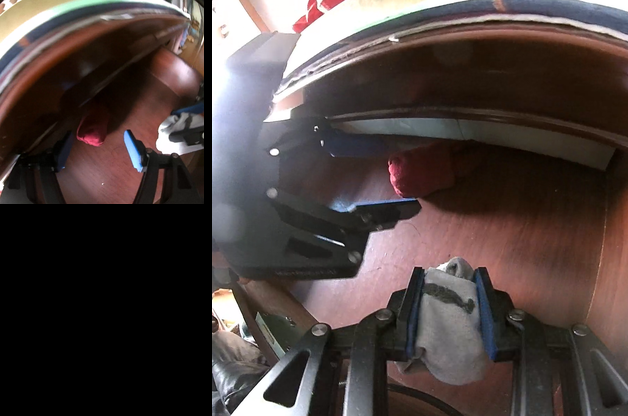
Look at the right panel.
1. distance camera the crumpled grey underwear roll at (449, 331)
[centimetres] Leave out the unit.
8.0
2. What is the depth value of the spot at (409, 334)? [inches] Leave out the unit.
2.8
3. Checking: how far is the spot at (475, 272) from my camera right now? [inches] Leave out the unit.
4.5
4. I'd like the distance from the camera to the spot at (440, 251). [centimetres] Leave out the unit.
17.2
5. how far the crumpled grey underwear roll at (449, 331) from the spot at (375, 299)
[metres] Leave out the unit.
0.117
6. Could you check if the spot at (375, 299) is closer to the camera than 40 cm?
yes
